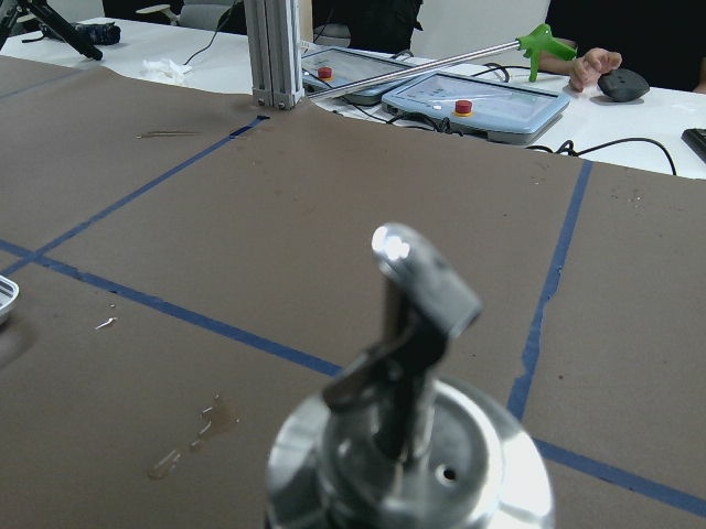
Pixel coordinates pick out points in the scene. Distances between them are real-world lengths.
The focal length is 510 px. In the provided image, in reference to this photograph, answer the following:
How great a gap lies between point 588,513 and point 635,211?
33.2 centimetres

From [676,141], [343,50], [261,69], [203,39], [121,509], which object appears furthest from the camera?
[203,39]

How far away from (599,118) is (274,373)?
0.88m

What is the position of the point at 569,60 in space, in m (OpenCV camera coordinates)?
(0.444, -0.419, 1.051)

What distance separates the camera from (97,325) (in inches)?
14.18

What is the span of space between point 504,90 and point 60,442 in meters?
0.94

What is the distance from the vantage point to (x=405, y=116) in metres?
0.94

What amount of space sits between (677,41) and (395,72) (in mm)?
754

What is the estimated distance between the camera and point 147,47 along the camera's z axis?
1.37 m

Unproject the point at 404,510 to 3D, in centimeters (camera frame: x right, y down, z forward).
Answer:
(1.1, 5.4, 11.1)

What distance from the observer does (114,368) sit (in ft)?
1.08

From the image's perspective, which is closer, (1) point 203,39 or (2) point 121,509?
(2) point 121,509

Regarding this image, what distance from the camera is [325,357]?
33.7 centimetres

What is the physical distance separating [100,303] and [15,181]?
0.26 metres

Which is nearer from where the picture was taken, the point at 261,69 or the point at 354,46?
the point at 261,69

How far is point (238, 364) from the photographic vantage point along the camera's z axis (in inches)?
13.05

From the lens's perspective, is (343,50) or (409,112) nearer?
(409,112)

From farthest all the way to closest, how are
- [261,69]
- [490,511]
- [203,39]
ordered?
[203,39], [261,69], [490,511]

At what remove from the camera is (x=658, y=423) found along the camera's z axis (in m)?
0.30

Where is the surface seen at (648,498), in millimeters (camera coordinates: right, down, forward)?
(150, 121, 260)

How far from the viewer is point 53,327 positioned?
0.36 metres

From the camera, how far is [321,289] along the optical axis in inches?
15.53

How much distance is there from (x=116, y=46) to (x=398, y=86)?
2.803ft
